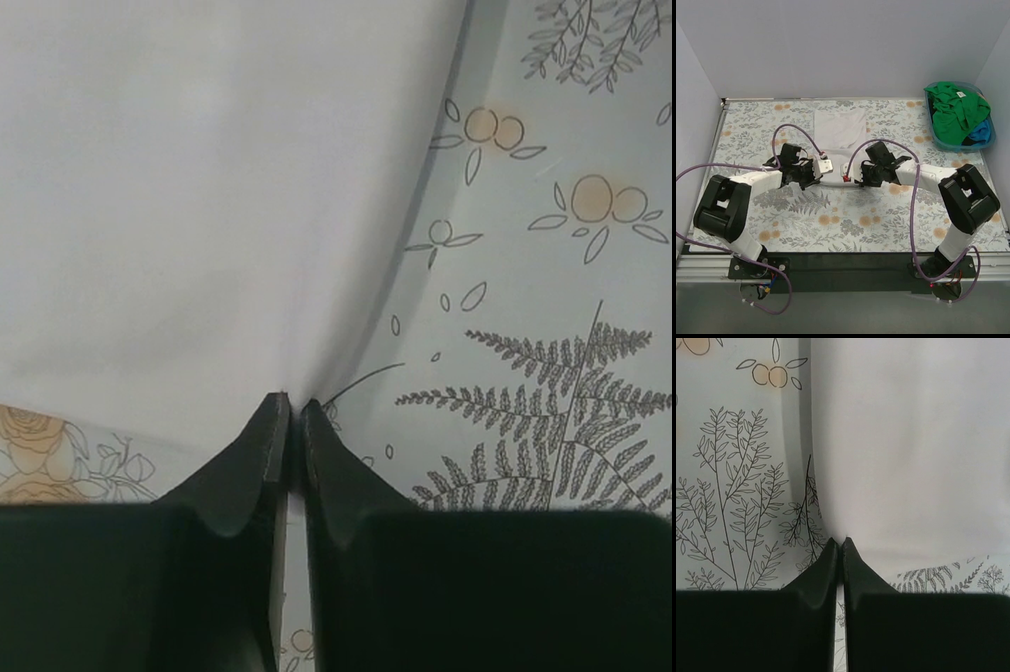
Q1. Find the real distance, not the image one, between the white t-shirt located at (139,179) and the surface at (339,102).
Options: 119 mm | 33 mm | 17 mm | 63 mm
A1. 63 mm

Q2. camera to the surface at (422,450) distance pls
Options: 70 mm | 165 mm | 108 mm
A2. 165 mm

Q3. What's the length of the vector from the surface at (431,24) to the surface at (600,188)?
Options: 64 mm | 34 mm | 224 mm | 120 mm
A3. 64 mm

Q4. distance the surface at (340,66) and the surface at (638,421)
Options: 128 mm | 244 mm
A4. 128 mm

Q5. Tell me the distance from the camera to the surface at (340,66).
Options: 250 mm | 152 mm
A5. 152 mm

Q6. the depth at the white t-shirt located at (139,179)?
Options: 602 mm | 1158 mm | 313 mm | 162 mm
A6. 162 mm

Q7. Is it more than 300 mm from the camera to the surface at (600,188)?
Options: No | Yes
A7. No

